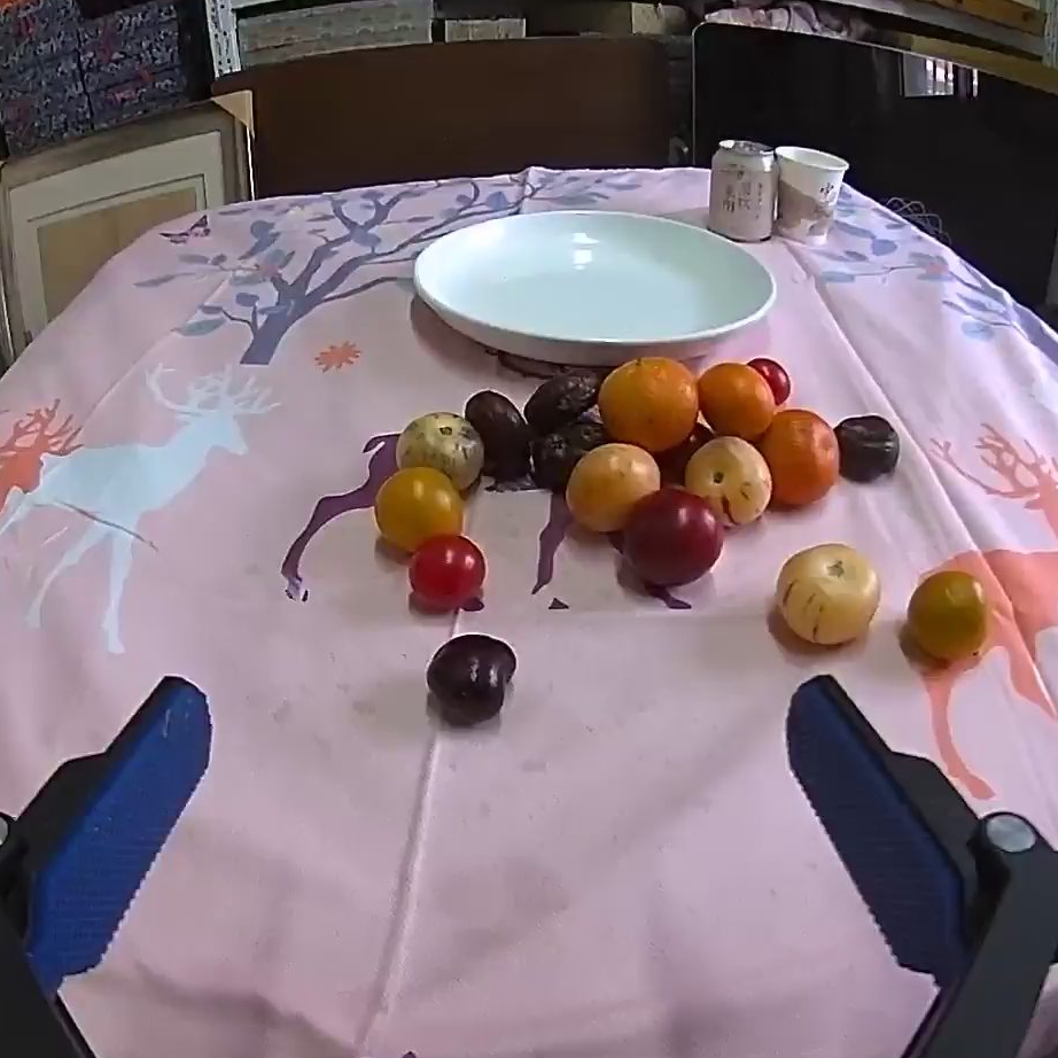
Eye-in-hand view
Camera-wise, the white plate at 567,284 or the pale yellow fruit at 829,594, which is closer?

pale yellow fruit

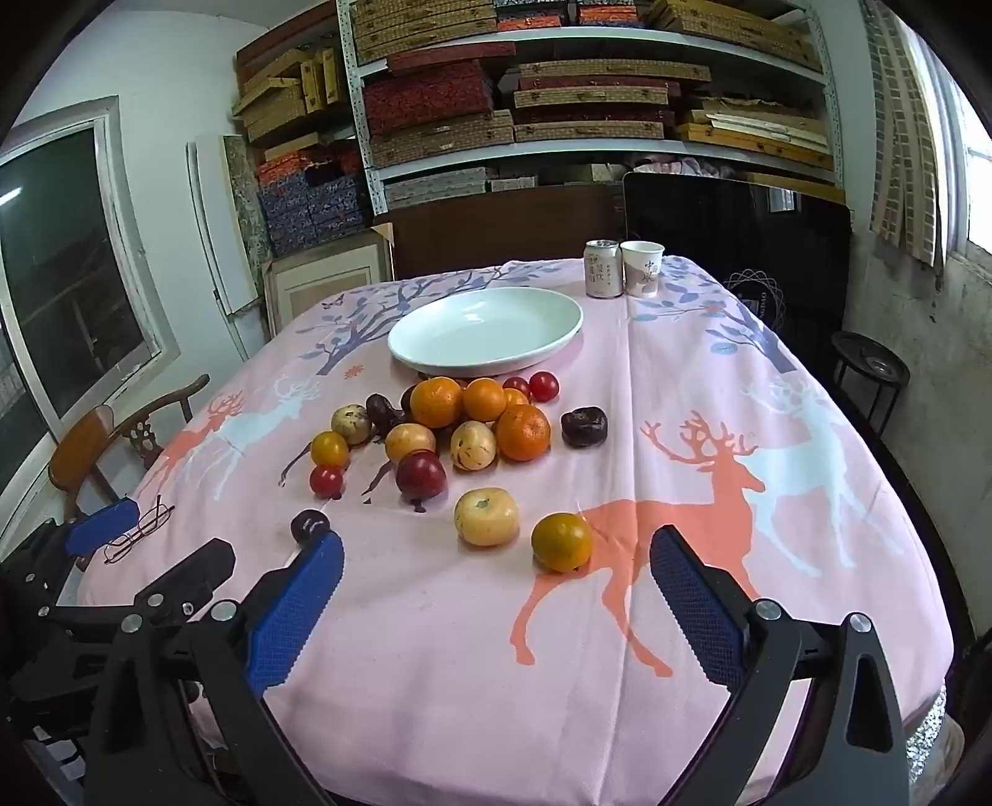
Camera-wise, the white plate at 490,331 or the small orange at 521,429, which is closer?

small orange

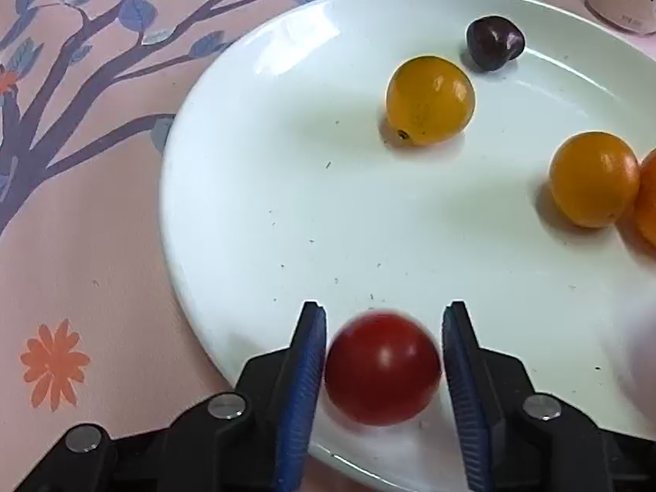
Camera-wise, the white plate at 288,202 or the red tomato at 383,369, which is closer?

red tomato

